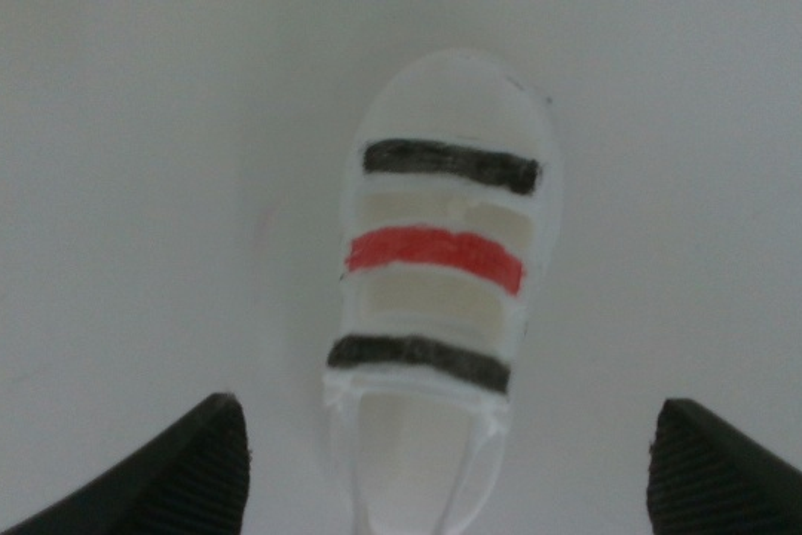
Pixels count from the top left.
Q1. What is the distance that the fingertips are from the shoe seen at (440, 268)?
[A] 0.043 metres
[B] 0.064 metres
A1. [A] 0.043 metres

